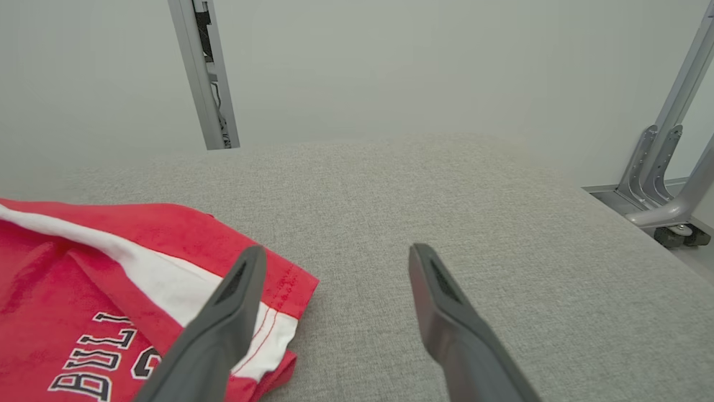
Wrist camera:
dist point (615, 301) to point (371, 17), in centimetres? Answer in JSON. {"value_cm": 56.2}
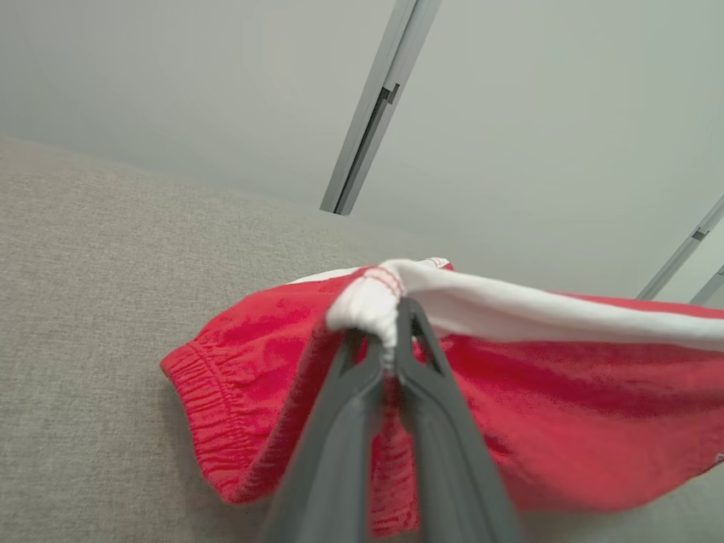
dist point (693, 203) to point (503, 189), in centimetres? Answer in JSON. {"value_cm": 58.5}
